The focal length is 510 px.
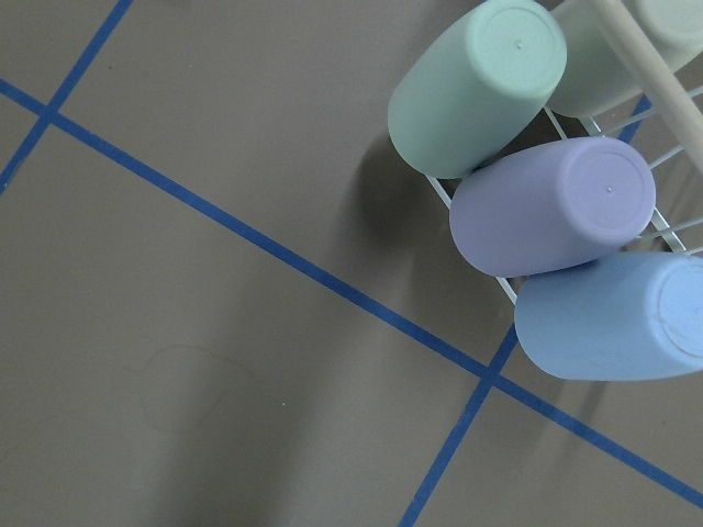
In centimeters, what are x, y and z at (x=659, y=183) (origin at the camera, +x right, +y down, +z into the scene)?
(24.2, -6.1, 39.7)

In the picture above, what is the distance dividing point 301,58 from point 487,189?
20.2 cm

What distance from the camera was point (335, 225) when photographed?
393 millimetres

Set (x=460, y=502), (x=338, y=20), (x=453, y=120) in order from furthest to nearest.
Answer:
(x=338, y=20) > (x=460, y=502) > (x=453, y=120)

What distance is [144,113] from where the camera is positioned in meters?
0.398

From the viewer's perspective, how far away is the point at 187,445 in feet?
1.242

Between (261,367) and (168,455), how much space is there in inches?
3.72

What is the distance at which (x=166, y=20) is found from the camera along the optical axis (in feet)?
1.324

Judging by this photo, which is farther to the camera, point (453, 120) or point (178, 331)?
point (178, 331)

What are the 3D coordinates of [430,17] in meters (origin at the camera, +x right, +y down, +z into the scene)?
(0.063, -0.197, 0.406)

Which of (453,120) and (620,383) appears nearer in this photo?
(453,120)

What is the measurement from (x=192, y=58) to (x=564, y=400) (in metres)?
0.392

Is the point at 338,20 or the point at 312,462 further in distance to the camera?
the point at 338,20

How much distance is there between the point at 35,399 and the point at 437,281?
1.040 feet

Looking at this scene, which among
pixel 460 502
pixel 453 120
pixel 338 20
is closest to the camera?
pixel 453 120

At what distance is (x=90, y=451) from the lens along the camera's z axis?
0.378 metres

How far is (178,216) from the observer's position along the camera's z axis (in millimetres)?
392

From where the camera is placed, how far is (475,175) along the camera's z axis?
12.47 inches

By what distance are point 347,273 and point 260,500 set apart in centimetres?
18.0

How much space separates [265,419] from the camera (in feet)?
1.248

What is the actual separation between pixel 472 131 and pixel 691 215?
23.7cm

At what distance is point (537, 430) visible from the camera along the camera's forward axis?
15.03 inches

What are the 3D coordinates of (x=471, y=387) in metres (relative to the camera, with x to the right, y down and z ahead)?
(0.091, 0.095, 0.384)
